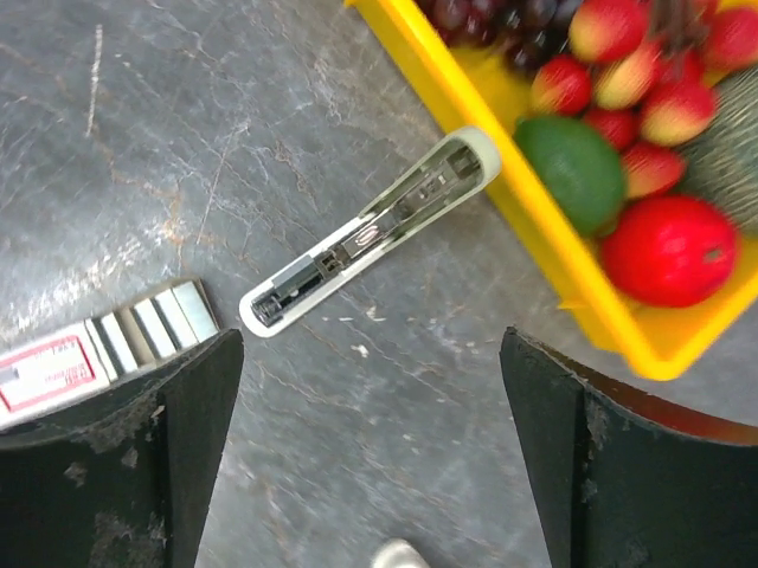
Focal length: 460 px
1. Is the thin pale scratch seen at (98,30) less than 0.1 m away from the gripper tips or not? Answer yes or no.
no
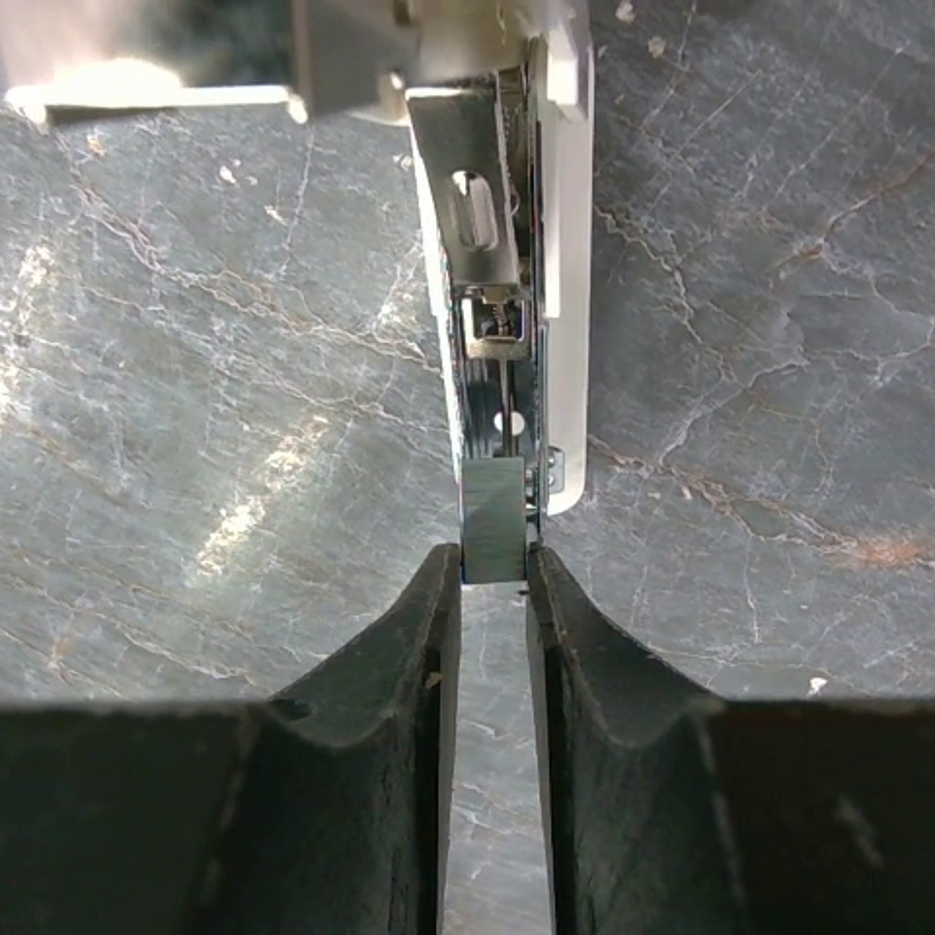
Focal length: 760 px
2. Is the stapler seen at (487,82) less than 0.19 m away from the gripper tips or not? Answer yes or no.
yes
